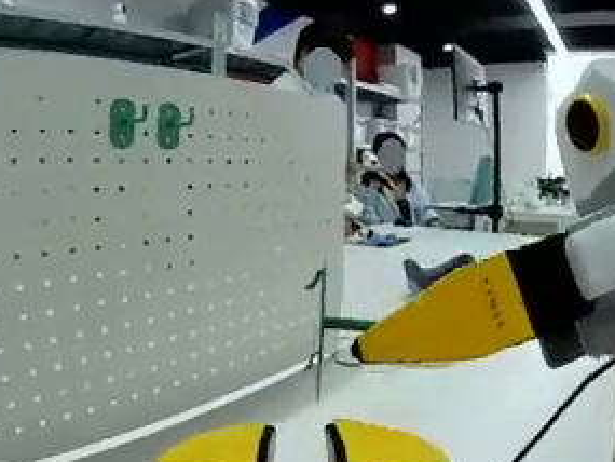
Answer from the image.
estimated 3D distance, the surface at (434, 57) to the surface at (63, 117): 6.30 m
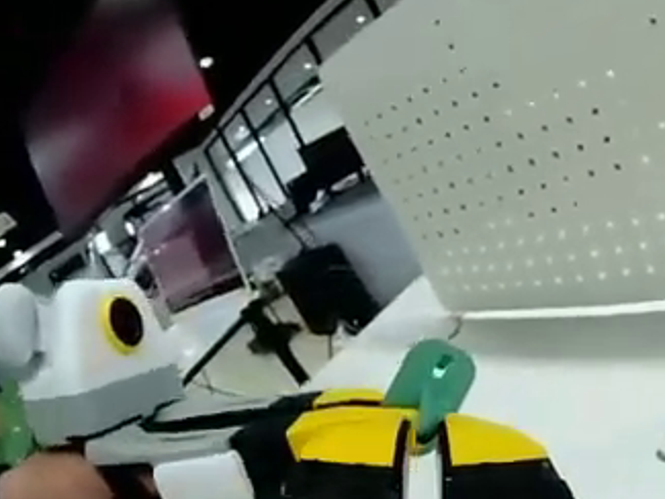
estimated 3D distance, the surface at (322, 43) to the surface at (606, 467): 4.82 m
